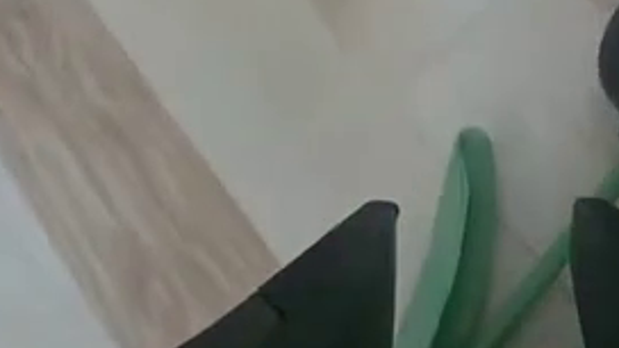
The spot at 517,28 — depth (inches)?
About 5.8 in.
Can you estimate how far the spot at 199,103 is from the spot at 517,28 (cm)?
7.9 cm
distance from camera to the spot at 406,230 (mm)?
The depth is 155 mm.
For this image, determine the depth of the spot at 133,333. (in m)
0.186 m, roughly.
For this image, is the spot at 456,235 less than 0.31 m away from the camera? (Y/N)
Y.
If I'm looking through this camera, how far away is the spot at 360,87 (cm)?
Its depth is about 16.3 cm.
